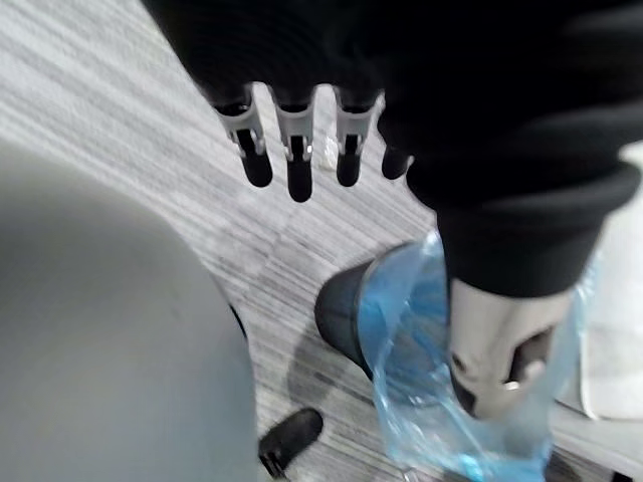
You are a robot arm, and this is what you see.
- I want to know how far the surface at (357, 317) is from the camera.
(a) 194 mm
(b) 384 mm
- b
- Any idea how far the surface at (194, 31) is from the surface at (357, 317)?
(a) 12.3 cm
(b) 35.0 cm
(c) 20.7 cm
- b
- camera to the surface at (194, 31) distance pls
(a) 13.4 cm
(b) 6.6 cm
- b
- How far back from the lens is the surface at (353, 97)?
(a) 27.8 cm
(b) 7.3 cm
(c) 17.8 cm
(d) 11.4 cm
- d
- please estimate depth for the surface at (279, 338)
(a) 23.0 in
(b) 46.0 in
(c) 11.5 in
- a
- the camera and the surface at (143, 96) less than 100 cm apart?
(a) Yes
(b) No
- a
